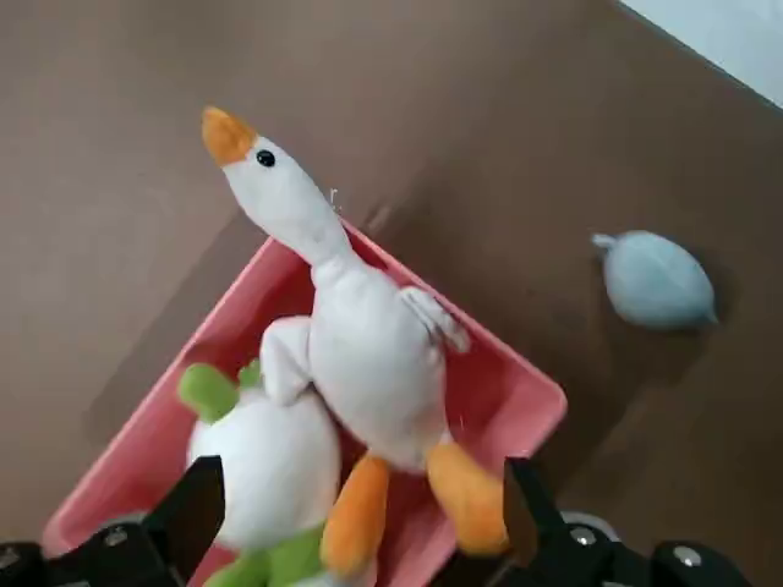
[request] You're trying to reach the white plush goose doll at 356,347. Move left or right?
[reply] left
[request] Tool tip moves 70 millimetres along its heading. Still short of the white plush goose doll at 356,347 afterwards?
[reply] yes
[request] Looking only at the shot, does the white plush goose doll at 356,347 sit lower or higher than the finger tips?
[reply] higher
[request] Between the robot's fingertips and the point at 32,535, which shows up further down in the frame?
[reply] the point at 32,535
